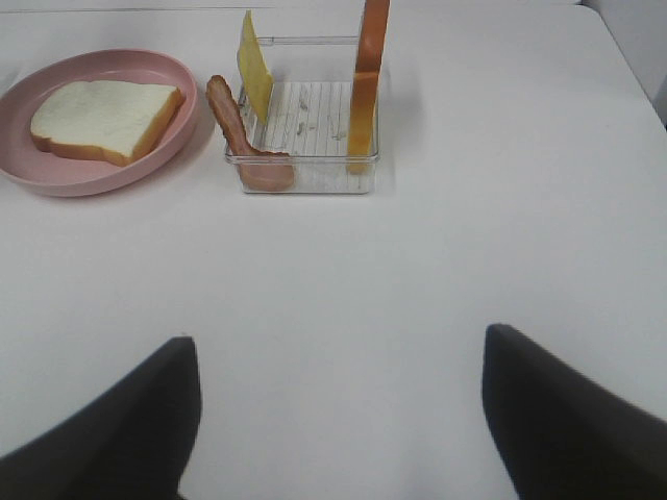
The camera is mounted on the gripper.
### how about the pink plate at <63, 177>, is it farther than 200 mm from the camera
yes

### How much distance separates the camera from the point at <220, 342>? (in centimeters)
37.9

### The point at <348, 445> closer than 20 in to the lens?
yes

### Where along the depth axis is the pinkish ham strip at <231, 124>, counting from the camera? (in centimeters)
43.5

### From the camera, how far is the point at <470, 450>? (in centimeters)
32.6

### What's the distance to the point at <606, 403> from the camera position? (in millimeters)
84

